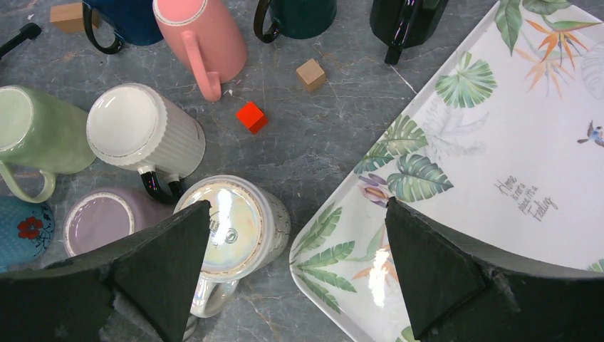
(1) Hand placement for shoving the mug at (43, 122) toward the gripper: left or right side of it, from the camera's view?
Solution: left
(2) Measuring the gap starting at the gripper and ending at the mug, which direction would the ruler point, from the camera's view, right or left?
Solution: left
